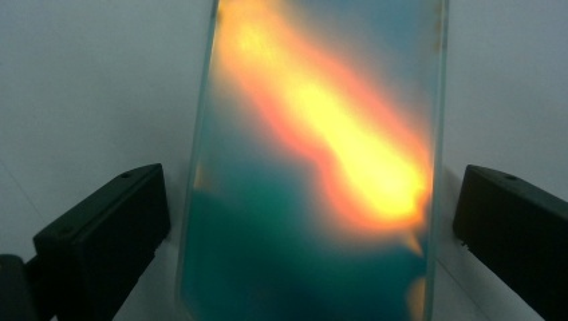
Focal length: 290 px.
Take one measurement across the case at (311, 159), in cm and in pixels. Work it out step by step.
Real size ≈ 8.2 cm
Opposite edges: (191, 155), (439, 165)
Size in pixels = sqrt((439 - 191)^2 + (165 - 155)^2) = 248 px
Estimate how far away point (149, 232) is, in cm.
7.4
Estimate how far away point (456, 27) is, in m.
0.102
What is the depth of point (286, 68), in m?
0.099
